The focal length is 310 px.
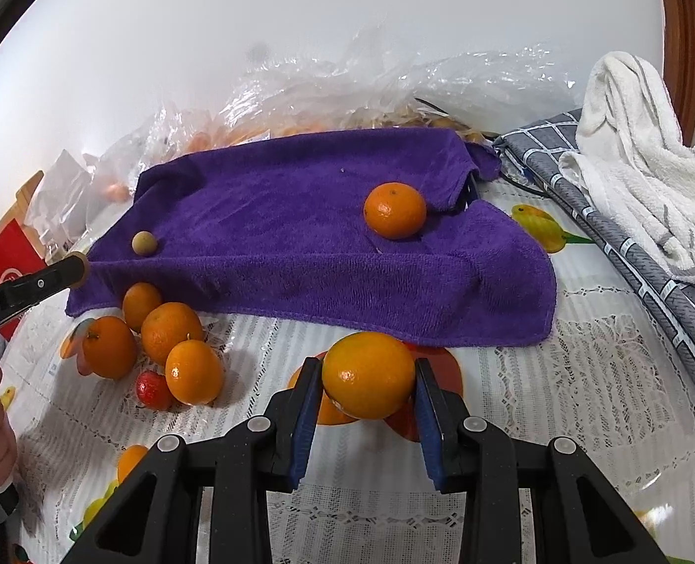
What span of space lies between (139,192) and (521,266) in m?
0.372

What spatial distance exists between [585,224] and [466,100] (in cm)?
18.9

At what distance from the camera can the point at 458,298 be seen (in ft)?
0.440

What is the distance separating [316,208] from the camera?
24.4 centimetres

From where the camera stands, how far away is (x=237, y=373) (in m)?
0.151

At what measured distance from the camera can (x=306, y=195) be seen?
26.5 cm

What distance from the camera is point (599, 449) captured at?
87 mm

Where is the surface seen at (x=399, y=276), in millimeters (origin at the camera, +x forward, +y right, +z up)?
(140, 24, 2)

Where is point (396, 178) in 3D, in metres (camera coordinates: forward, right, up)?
(0.265, 0.043, 0.094)

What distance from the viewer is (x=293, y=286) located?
0.521 ft

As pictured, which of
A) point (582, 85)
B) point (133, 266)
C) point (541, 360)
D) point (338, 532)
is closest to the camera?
point (338, 532)

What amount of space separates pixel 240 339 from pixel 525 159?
10.75 inches

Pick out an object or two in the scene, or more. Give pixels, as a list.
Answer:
- grey checked cloth (643,267)
- white lace-pattern cloth (584,398)

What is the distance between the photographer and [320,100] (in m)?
0.322

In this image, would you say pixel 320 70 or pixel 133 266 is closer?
pixel 133 266

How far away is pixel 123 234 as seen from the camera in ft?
0.794

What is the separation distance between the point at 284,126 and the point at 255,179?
8.6 centimetres

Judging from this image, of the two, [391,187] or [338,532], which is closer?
[338,532]
